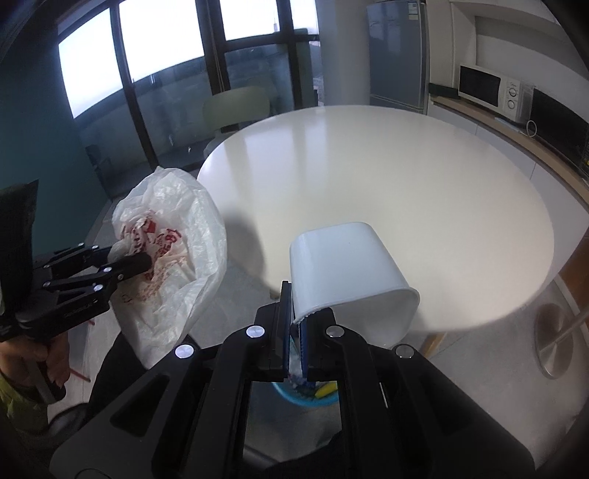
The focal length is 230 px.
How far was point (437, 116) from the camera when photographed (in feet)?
3.41

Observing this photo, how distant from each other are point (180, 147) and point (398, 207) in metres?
2.35

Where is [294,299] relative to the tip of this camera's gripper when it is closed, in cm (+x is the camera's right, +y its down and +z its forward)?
(0.0, -0.5, -2.3)

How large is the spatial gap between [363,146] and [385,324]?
37.0 centimetres

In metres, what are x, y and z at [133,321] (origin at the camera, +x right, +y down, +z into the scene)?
(-0.126, 0.068, 0.138)

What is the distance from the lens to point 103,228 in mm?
1615

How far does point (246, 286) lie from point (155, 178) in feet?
3.05

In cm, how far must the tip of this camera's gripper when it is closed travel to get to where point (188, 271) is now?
8.7

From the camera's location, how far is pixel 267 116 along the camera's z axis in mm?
1454

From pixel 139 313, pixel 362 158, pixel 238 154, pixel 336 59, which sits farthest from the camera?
pixel 336 59

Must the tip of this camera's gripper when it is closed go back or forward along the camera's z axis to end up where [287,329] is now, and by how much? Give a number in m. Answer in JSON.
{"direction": "back", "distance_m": 0.040}

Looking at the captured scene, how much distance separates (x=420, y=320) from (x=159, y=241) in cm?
23.0

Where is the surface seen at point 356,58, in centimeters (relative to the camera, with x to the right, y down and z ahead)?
(49.4, -137.4, 132.2)

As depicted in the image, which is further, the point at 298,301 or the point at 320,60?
the point at 320,60

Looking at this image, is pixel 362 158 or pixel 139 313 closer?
pixel 139 313

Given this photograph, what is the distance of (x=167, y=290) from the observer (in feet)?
0.49

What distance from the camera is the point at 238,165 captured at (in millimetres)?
387

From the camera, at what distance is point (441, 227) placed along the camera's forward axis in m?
0.23

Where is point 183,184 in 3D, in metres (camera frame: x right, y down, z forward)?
(-0.101, -0.046, 0.188)

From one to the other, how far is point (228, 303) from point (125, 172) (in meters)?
2.11

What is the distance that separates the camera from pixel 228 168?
380 mm

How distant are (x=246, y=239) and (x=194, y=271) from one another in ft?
0.29

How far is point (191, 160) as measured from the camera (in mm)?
2140

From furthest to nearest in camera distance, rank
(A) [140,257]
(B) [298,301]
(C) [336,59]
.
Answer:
(C) [336,59] → (A) [140,257] → (B) [298,301]

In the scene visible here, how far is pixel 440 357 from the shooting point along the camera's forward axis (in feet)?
2.22

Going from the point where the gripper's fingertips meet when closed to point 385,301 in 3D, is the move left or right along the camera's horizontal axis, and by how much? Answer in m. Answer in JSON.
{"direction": "right", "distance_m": 0.053}

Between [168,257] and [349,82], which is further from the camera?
[349,82]
